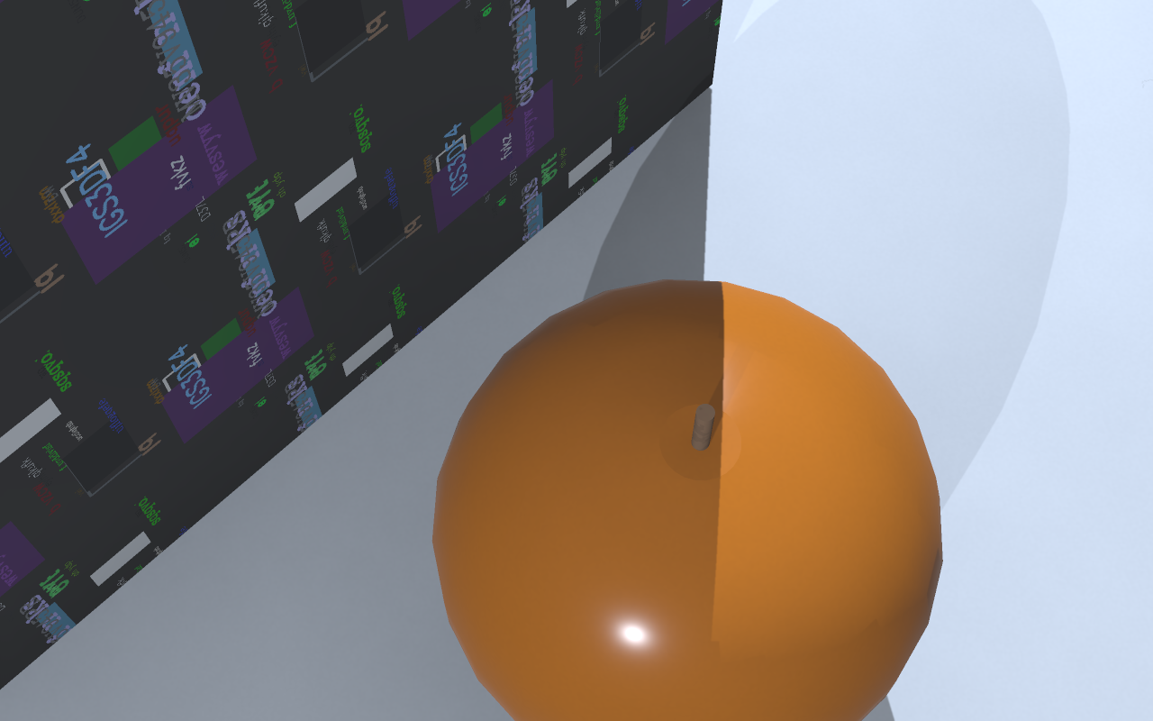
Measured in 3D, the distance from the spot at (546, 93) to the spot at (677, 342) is 6.7 cm.
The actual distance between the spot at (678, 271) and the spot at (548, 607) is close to 10.7 cm.
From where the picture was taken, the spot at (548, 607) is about 23.2 cm away.
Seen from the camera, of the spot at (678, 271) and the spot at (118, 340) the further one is the spot at (678, 271).
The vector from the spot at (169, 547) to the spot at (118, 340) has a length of 7.1 cm.
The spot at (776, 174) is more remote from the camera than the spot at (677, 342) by 9.3 cm.
